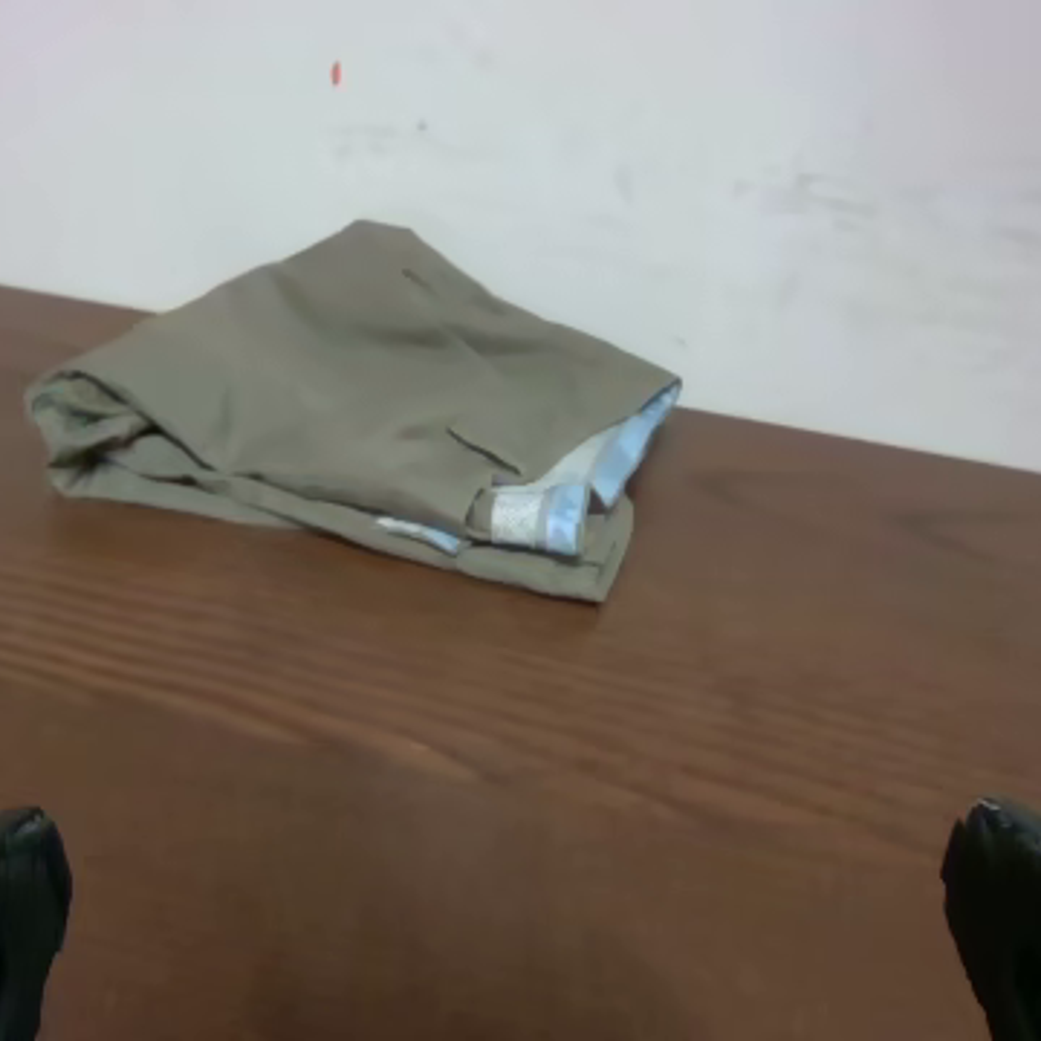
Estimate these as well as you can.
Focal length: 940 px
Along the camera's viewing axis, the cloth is 19 in out.
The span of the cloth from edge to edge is 10 in.
